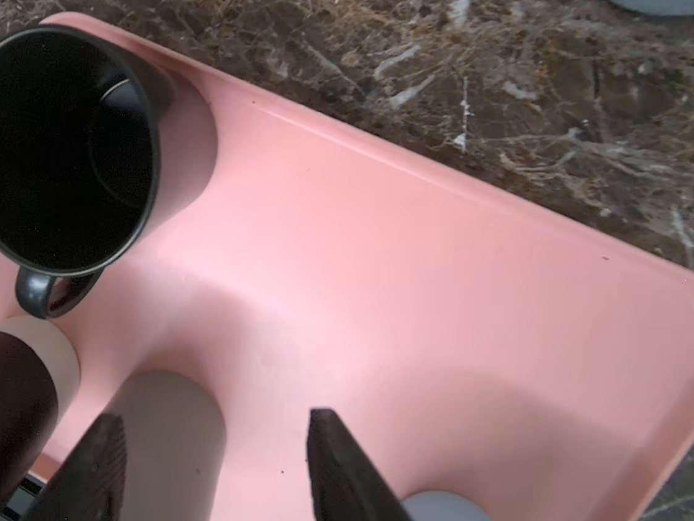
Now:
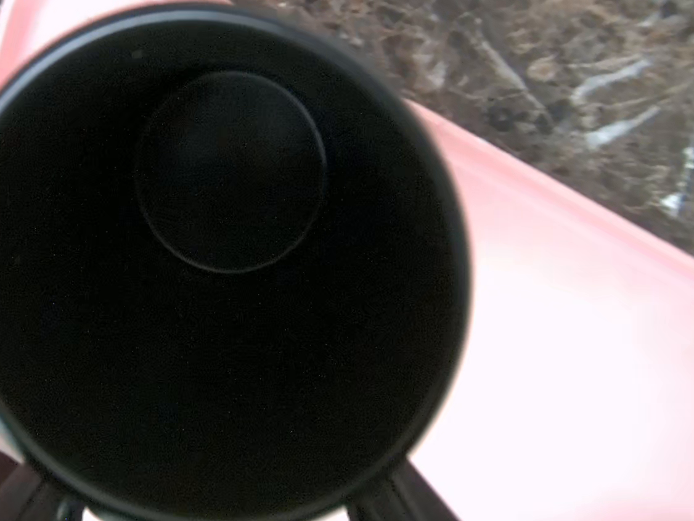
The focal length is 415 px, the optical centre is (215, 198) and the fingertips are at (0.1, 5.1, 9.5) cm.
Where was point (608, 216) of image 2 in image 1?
[412, 153]
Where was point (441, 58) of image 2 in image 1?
[284, 59]
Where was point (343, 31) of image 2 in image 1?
[220, 50]
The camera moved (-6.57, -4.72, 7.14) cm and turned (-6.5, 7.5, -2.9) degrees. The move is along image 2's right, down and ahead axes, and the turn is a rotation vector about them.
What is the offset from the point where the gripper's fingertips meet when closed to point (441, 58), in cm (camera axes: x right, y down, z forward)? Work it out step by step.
In image 1: (284, 59)
Lens distortion: small
Without the rotation = (284, 59) rotated by (6.5, -7.5, 2.9) degrees = (239, 9)
Parallax in x = 239 - 441 = -202 px
Pixels from centre = 239 - 215 = 24 px
Depth = (focal length * move right - pixels from centre * move ahead) / parallax = (415 * (-6.57) - 24 * 7.14) / (-202) = (-2726.55 - 171.36) / (-202) = -2897.91 / (-202) = 14.3 cm
Right of the camera ~ 7.7 cm
Down from the camera ~ -4.5 cm
Offset = (right, down, depth) - fingertips = (7.7, -4.5, 14.3) - (0.1, 5.1, 9.5) = (7.6, -9.6, 4.8) cm
Between the fingers? no
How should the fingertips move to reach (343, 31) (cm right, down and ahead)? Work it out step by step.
In image 1: (220, 50)
Lens distortion: small
Without the rotation = (220, 50) rotated by (6.5, -7.5, 2.9) degrees = (173, -8)
Parallax in x = 173 - 343 = -170 px
Pixels from centre = 173 - 215 = -42 px
Depth = (focal length * move right - pixels from centre * move ahead) / parallax = (415 * (-6.57) - (-42) * 7.14) / (-170) = (-2726.55 - (-299.88)) / (-170) = -2426.67 / (-170) = 14.3 cm
Right of the camera ~ 4.4 cm
Down from the camera ~ -5.4 cm
Offset = (right, down, depth) - fingertips = (4.4, -5.4, 14.3) - (0.1, 5.1, 9.5) = (4.3, -10.5, 4.8) cm
Between the fingers? no
